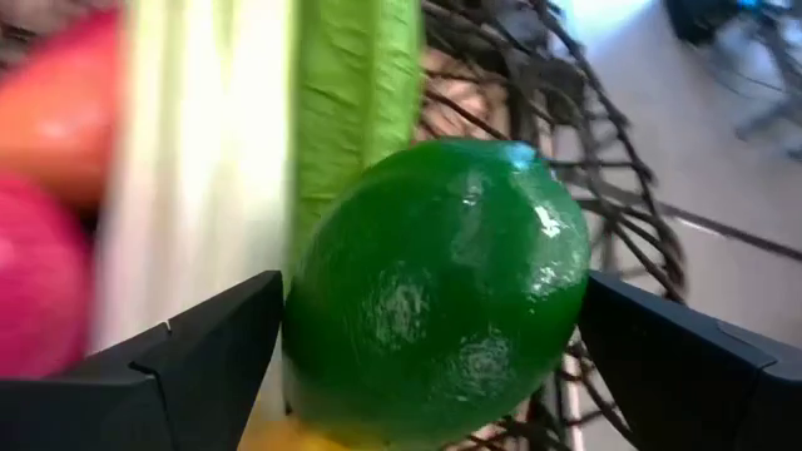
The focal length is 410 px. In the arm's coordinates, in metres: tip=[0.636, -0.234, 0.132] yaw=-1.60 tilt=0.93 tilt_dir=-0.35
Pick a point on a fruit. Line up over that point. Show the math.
Fruit: pixel (439, 290)
Where the gripper would land: (441, 298)
Offset right in the picture ~ -0.015 m
Offset up in the picture ~ -0.008 m
Picture right, in the arm's axes = (cos(yaw), sin(yaw)) = (cos(-1.60), sin(-1.60)) = (-0.029, -1.000)
Picture up, in the arm's axes = (-sin(yaw), cos(yaw)) = (1.000, -0.029)
Move = offset right * picture right + offset up * picture up = -0.015 * (-0.029, -1.000) + (-0.008) * (1.000, -0.029) = (-0.008, 0.015) m
Goal = tip + move = (0.636, -0.234) + (-0.008, 0.015) = (0.628, -0.219) m
Length of the move = sqrt((-0.008)**2 + 0.015**2) = 0.017 m
Lined up before the move (within 0.02 m)? 0.017 < 0.02, so yes
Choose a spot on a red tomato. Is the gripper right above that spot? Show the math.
Red tomato: pixel (59, 92)
Where the gripper would land: (441, 298)
Offset right in the picture ~ -0.112 m
Offset up in the picture ~ 0.058 m
Picture right, in the arm's axes = (cos(yaw), sin(yaw)) = (cos(-1.60), sin(-1.60)) = (-0.029, -1.000)
Picture up, in the arm's axes = (-sin(yaw), cos(yaw)) = (1.000, -0.029)
Move = offset right * picture right + offset up * picture up = -0.112 * (-0.029, -1.000) + 0.058 * (1.000, -0.029) = (0.061, 0.110) m
Goal = tip + move = (0.636, -0.234) + (0.061, 0.110) = (0.697, -0.124) m
Length of the move = sqrt(0.061**2 + 0.110**2) = 0.126 m
Lined up (within 0.02 m)? 0.126 >= 0.02, so no
